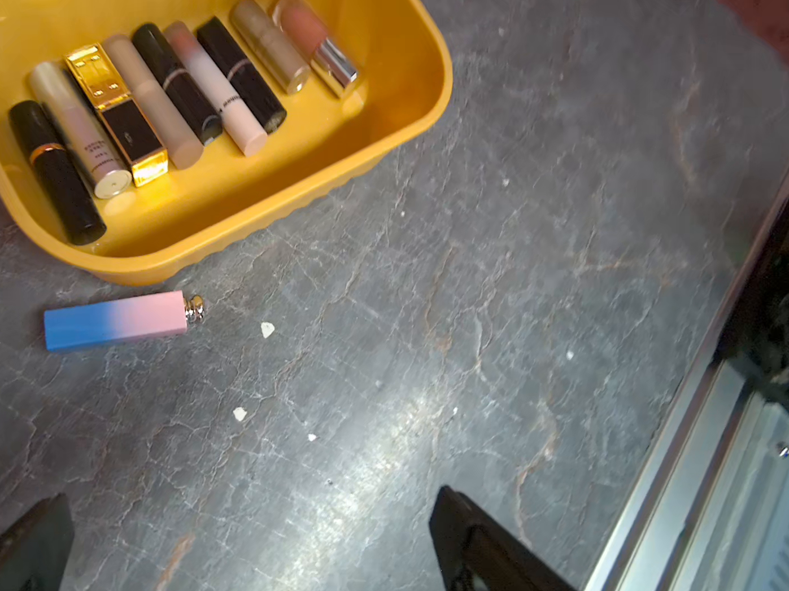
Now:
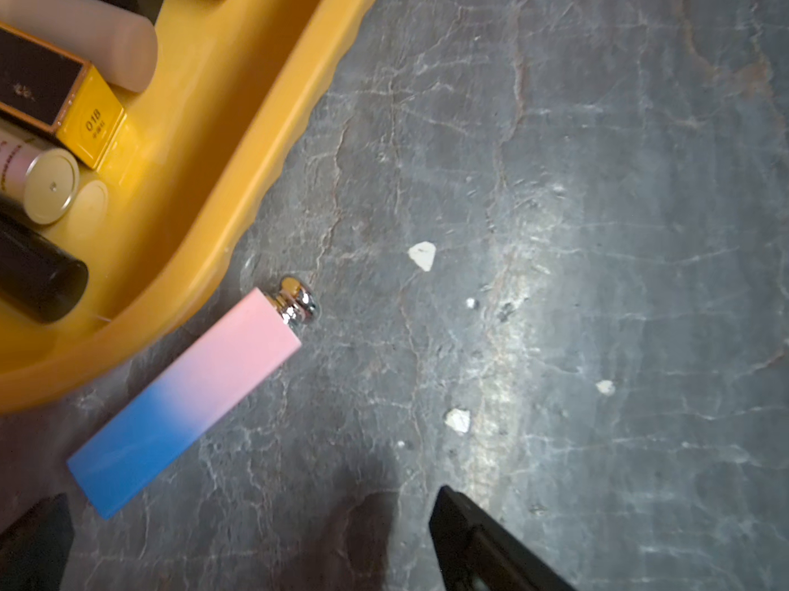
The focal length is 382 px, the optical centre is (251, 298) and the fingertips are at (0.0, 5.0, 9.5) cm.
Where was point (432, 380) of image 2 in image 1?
[238, 388]
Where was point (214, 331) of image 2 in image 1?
[149, 296]
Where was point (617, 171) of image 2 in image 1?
[369, 346]
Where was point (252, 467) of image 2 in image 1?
[128, 377]
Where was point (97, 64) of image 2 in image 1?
[168, 149]
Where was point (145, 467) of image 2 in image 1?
[80, 338]
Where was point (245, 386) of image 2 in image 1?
[150, 329]
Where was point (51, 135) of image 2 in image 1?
[129, 165]
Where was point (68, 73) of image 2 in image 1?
[153, 145]
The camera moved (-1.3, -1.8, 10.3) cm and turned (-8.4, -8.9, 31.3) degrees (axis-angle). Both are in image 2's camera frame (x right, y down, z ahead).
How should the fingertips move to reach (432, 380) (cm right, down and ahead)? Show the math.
Match in image 1: (238, 388)
Lens distortion: small
With the camera's turn undone = (238, 388) rotated by (8.4, 8.9, -31.3) degrees = (328, 312)
Parallax in x = 328 − 432 = -104 px
Pixels from centre = 328 − 251 = 77 px
Depth = (focal length × move right − pixels from centre × move ahead) / parallax = (382 × (-1.3) − 77 × 10.3) / (-104) = (-496.6 − 793.1) / (-104) = -1289.7 / (-104) = 12.4 cm
Right of the camera ≈ 5.9 cm
Down from the camera ≈ 2.5 cm
Offset = (right, down, depth) − fingertips = (5.9, 2.5, 12.4) − (0.0, 5.0, 9.5) = (5.9, -2.5, 2.9) cm
If I closed now, would that point be between the fingertips? no
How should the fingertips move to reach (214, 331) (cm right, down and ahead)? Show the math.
Match in image 1: (149, 296)
Lens distortion: small, but non-square pixels can throw off triangulation
Depth by eye ≈ 10.4 cm
Right of the camera = (x − centre x) × depth / focal length = (214 − 251) × 10.4 / 382 = -1.0 cm
Down from the camera = (y − centre y) × depth / focal length = (331 − 298) × 10.4 / 382 = 0.9 cm
Offset = (right, down, depth) − fingertips = (-1.0, 0.9, 10.4) − (0.0, 5.0, 9.5) = (-1.0, -4.1, 0.9) cm
If I closed now, would that point be between the fingertips? no
